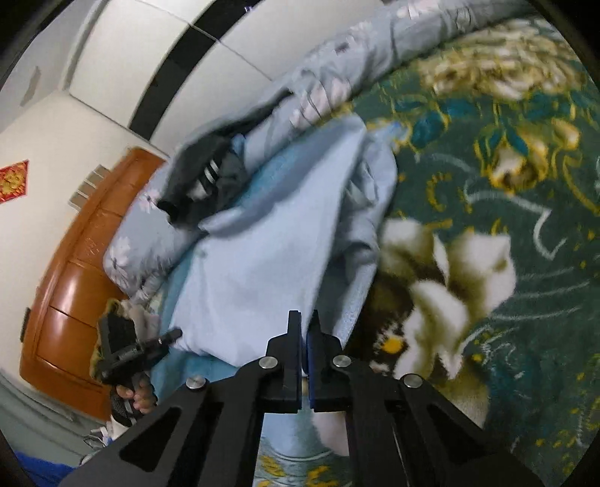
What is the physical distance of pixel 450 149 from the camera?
13.7cm

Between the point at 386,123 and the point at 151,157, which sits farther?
the point at 151,157

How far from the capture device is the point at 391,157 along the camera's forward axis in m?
0.175

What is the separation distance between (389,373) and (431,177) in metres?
0.137

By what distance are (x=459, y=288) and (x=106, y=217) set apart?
1515 millimetres

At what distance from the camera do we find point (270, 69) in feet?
3.880

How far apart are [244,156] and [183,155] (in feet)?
0.476

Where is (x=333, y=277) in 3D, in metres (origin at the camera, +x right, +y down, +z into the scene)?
(0.022, 0.013, 0.152)

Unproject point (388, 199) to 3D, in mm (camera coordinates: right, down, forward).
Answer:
(68, -45, 163)

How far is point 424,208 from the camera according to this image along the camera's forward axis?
0.140m

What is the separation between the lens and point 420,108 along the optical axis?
0.179 meters

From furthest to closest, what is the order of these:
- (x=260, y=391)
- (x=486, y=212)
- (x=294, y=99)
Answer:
(x=294, y=99), (x=486, y=212), (x=260, y=391)

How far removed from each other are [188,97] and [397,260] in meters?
1.899

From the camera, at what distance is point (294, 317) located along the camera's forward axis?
11.5 centimetres

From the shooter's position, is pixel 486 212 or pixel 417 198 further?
pixel 417 198

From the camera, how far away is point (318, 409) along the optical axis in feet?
0.217

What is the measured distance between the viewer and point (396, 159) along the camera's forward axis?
0.179m
